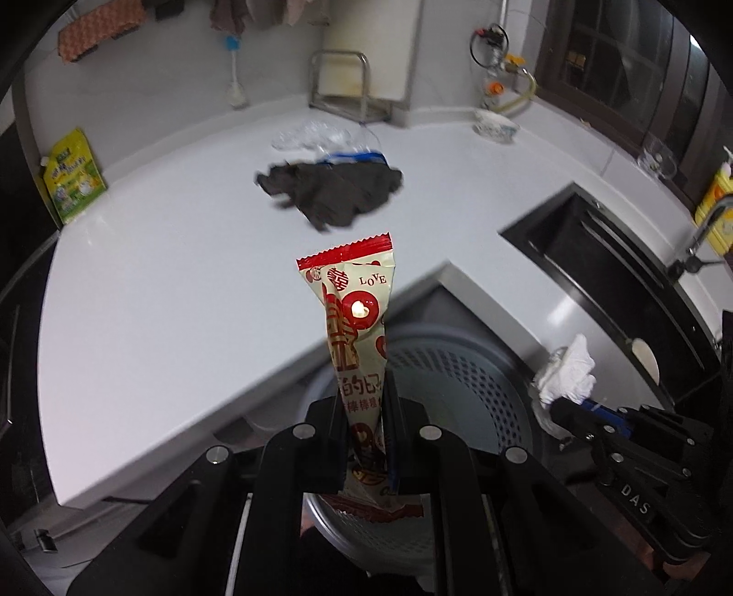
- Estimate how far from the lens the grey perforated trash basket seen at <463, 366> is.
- Around 13.1 in.
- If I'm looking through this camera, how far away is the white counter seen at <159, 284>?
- I'd say 9.1 in.
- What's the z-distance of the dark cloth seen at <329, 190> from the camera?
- 10.7 in, roughly.
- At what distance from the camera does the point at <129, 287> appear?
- 8.9 in from the camera.
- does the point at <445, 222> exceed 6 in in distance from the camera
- yes
